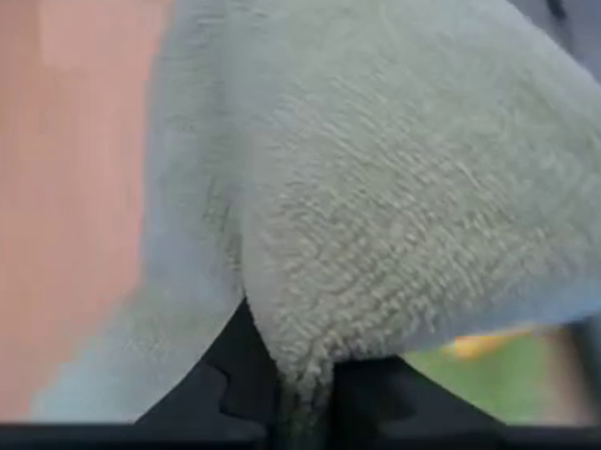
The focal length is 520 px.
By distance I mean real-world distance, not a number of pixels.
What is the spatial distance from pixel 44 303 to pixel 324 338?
0.748 feet

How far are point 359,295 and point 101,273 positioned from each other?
0.228 metres

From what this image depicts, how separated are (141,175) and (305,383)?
0.828ft

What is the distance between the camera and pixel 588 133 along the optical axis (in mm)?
101

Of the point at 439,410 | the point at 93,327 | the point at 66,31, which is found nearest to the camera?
the point at 439,410

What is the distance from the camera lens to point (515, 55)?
0.102 m

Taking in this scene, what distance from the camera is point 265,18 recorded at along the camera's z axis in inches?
3.94

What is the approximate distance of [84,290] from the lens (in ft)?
0.876

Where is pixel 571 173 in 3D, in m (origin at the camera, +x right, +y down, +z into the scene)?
(0.046, -0.009, 0.098)

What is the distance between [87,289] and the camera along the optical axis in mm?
268

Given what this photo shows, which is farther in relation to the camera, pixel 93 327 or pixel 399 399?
pixel 93 327

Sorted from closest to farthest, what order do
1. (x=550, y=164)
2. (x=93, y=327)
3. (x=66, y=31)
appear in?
1. (x=550, y=164)
2. (x=93, y=327)
3. (x=66, y=31)

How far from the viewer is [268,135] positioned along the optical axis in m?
0.091

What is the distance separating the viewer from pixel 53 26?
313 mm

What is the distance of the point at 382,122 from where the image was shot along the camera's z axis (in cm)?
9.2

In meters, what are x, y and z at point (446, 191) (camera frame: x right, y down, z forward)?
(0.023, -0.005, 0.089)

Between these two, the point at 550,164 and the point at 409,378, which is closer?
the point at 409,378

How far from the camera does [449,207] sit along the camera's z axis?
0.088m

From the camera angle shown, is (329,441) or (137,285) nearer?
(329,441)

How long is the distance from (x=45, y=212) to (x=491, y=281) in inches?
9.99

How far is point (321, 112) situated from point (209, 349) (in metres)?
0.044

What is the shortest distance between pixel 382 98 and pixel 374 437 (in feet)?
0.191

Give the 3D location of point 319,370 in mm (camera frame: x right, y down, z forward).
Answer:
(3, 21, 75)
